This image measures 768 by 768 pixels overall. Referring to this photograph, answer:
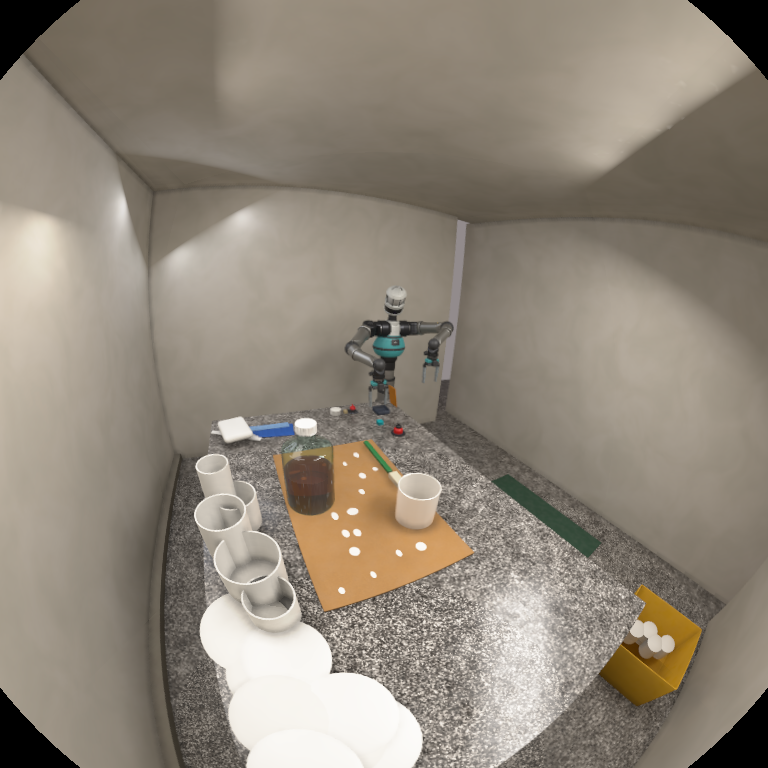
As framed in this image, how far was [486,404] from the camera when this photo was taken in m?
3.094

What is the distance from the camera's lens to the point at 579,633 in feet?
1.619

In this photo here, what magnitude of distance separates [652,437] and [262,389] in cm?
316.3

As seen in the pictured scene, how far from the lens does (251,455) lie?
4.246 ft

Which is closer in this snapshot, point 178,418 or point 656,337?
point 656,337

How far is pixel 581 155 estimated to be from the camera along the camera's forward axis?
2.902 feet

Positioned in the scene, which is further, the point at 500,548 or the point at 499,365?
the point at 499,365

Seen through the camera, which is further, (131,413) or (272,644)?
(131,413)

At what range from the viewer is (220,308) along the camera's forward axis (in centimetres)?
205.0

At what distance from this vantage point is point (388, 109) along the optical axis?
86.3 centimetres

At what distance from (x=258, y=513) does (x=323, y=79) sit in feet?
5.164

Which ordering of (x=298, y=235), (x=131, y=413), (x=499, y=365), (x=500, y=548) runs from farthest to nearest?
(x=499, y=365)
(x=298, y=235)
(x=131, y=413)
(x=500, y=548)

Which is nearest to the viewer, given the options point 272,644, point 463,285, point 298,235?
point 272,644

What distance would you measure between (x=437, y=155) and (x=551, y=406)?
2171mm

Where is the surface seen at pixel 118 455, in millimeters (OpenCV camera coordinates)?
(-1429, 385, 1100)

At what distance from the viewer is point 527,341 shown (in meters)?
2.518

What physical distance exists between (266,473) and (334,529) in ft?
1.460

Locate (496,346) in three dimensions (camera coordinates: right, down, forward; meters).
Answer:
(1.162, -0.387, 2.883)

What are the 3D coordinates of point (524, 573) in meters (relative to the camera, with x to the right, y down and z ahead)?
(0.458, 0.618, 0.748)

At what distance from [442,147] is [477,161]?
249mm

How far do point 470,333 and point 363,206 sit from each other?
179.4cm

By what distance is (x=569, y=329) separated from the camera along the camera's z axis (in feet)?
6.870

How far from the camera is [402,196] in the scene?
2.200 meters
